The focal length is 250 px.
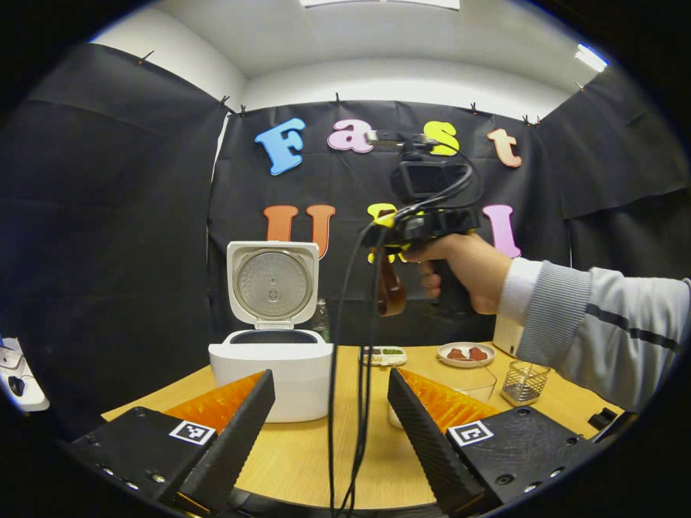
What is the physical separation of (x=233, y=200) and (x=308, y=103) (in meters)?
0.71

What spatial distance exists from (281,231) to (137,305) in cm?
69.6

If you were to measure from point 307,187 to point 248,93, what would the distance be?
0.99m

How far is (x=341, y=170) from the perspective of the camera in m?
1.04

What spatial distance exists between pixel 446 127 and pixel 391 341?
1179 mm

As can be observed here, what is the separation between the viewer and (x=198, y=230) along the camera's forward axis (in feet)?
3.12

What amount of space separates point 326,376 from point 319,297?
25.03 inches

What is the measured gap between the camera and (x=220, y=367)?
32.1cm

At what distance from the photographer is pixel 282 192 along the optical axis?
1050 mm

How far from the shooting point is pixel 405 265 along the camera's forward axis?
996 millimetres

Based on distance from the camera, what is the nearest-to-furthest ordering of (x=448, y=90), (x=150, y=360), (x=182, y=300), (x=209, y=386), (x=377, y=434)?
(x=377, y=434) → (x=209, y=386) → (x=150, y=360) → (x=182, y=300) → (x=448, y=90)

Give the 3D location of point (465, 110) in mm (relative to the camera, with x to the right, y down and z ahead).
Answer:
(649, -920, 987)

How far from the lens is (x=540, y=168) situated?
85.7 centimetres

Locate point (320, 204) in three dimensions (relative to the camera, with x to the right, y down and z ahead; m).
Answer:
(-0.106, -0.268, 1.040)

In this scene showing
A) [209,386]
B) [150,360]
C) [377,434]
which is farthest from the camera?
[150,360]

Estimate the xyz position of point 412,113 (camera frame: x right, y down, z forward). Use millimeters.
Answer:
(337, -837, 1011)

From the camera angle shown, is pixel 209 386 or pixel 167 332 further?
pixel 167 332

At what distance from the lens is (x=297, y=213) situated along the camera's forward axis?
40.99 inches

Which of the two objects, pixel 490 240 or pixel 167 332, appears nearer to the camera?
pixel 167 332

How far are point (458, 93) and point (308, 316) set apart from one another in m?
1.53

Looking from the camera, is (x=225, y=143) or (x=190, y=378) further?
(x=225, y=143)

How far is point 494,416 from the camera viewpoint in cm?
6.5

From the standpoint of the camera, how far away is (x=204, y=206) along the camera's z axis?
3.224ft
